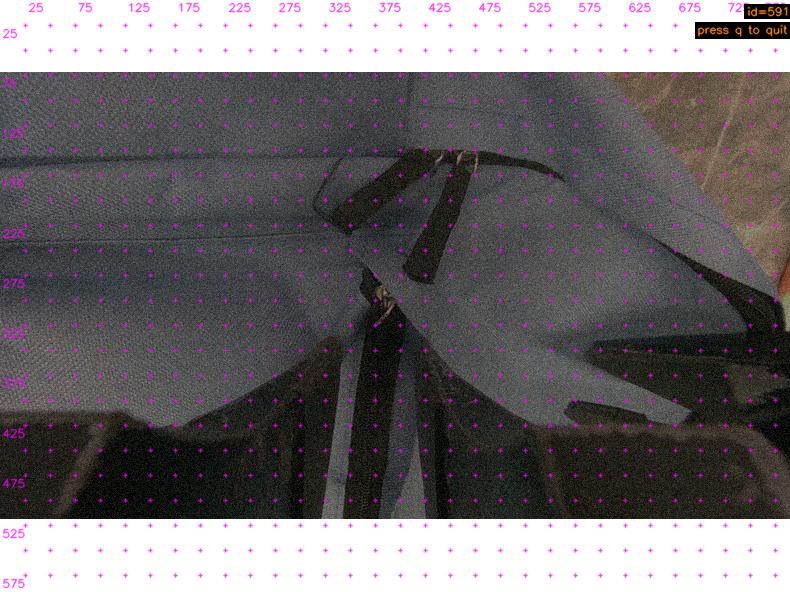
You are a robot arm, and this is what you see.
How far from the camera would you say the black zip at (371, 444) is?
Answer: 0.146 meters
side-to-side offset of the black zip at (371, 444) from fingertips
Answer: left: 0.002 meters
